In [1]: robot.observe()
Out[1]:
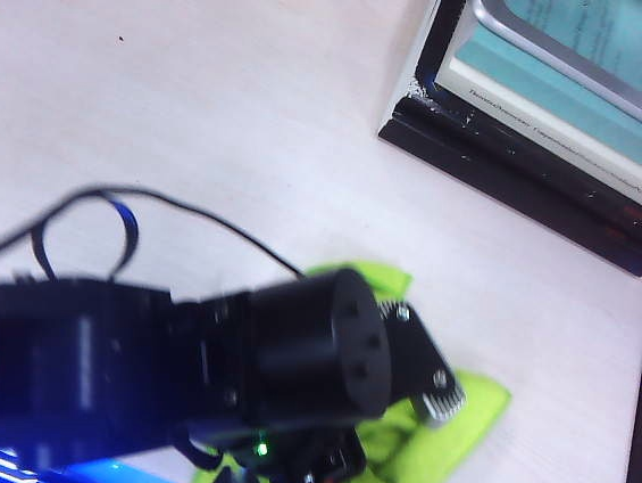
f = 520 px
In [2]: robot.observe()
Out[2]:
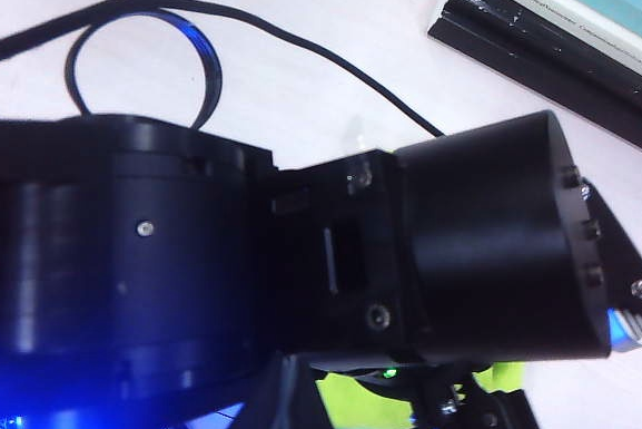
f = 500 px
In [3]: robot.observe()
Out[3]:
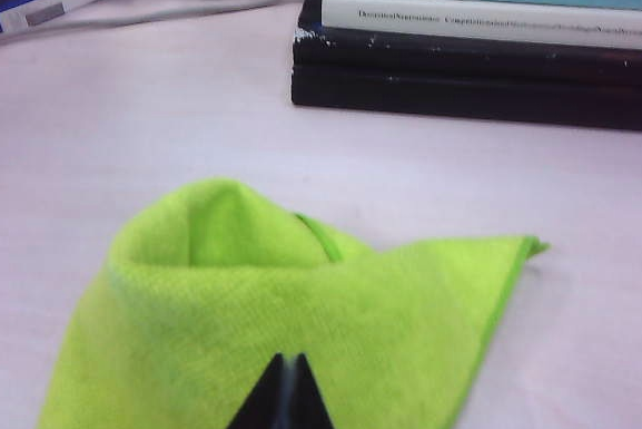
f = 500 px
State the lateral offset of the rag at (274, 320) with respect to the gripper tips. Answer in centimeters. 1cm to the left
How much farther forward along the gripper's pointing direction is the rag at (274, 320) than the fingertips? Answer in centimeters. 4cm
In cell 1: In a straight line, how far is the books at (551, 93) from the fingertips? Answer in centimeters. 42cm
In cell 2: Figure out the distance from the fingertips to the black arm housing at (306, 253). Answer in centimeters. 3cm
